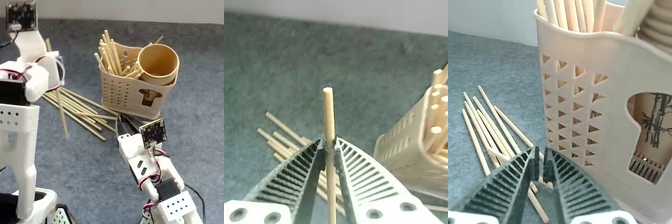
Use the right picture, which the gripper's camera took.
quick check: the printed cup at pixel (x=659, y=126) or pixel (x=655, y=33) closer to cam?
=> Pixel (x=655, y=33)
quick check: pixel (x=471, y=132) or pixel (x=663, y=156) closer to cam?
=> Pixel (x=663, y=156)
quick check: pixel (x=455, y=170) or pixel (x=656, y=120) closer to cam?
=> Pixel (x=656, y=120)
